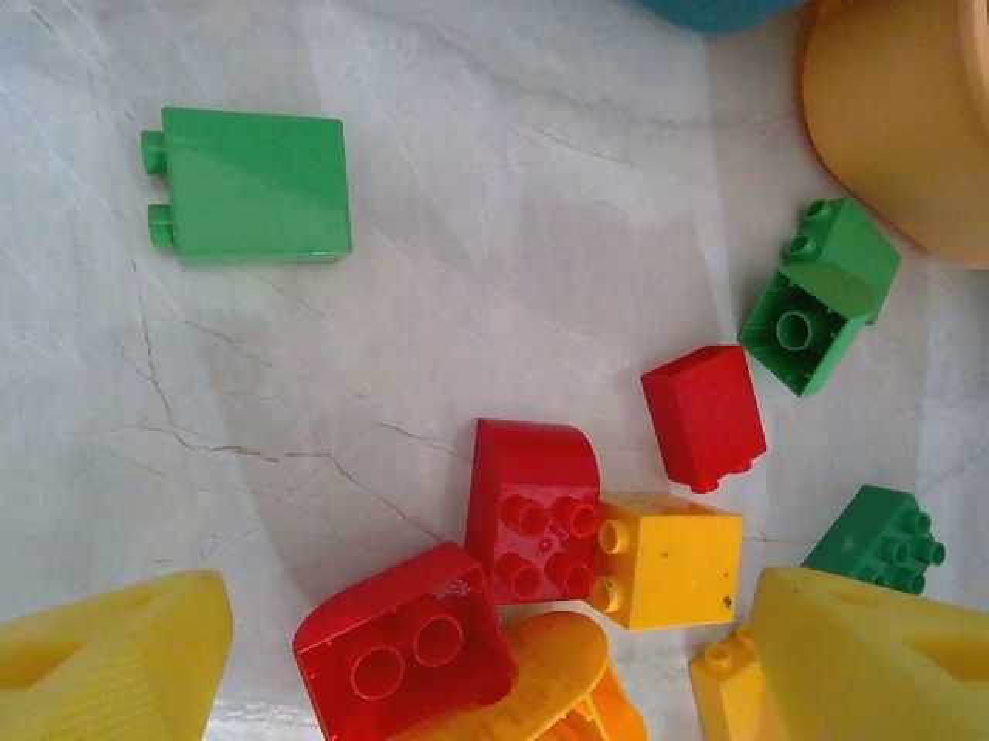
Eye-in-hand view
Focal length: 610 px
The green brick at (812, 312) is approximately 3.2 centimetres in width.
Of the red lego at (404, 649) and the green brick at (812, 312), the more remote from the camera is the green brick.
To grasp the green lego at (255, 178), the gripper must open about 3.8 centimetres.
